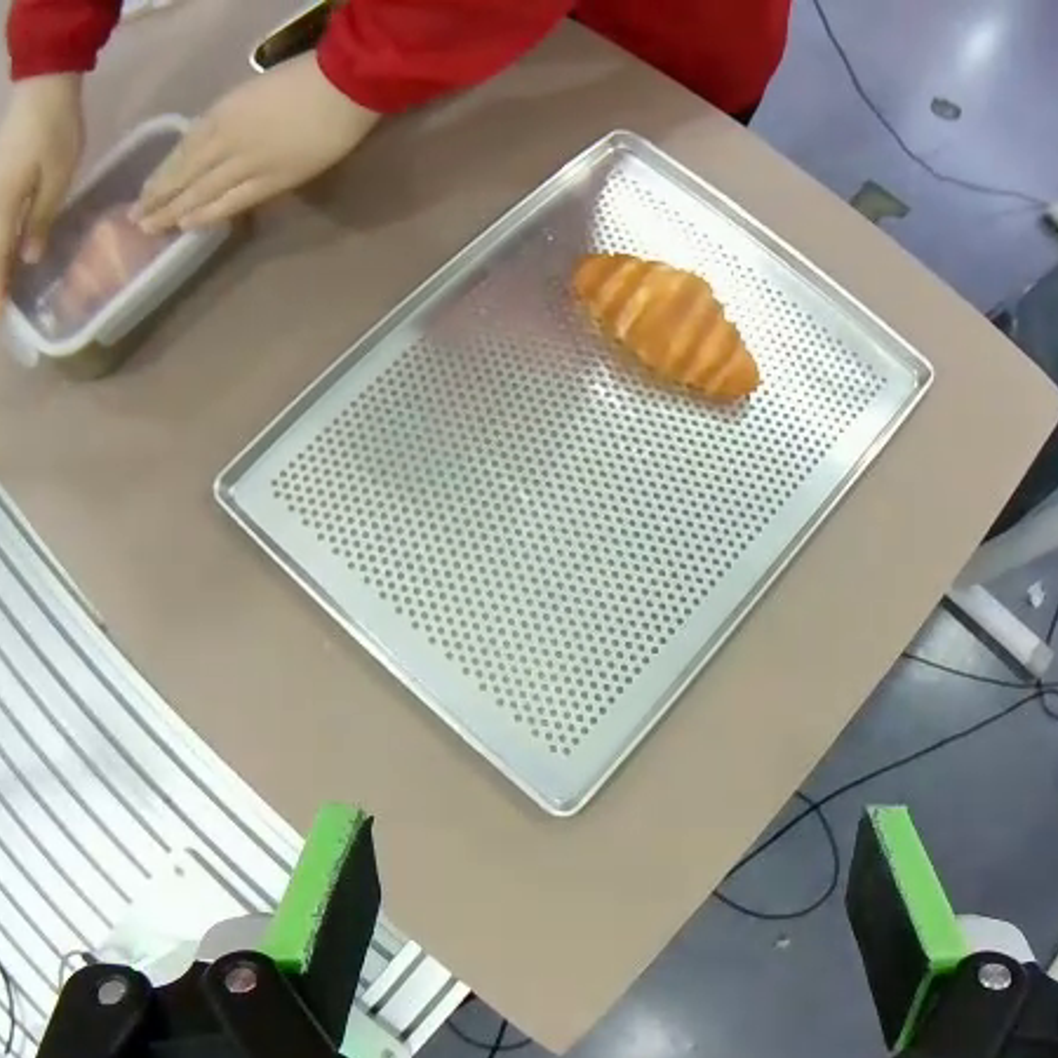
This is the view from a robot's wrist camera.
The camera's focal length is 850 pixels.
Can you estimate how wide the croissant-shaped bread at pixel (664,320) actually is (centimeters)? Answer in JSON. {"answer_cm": 7.0}
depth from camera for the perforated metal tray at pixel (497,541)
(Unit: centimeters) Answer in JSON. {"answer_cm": 52.4}
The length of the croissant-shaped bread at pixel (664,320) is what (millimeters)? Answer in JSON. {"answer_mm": 142}
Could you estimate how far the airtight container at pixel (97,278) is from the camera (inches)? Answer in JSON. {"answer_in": 19.7}
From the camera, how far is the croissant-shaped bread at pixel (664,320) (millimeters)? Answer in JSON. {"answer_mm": 524}
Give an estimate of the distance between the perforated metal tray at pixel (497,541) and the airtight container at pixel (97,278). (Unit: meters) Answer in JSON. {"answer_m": 0.352}
